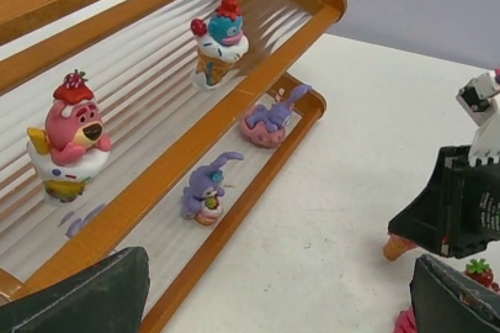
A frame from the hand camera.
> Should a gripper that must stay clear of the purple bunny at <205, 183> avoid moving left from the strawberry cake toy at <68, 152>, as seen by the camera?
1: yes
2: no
2
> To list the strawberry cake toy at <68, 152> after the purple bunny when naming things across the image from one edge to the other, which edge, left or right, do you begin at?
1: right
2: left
1
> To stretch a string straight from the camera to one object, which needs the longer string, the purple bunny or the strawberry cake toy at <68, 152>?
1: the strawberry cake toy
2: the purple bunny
2
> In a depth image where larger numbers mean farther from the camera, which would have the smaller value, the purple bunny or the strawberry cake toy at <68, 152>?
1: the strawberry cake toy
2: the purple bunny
1
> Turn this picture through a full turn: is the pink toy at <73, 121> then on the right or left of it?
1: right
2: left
2
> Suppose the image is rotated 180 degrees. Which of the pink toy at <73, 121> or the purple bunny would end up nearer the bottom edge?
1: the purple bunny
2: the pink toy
2
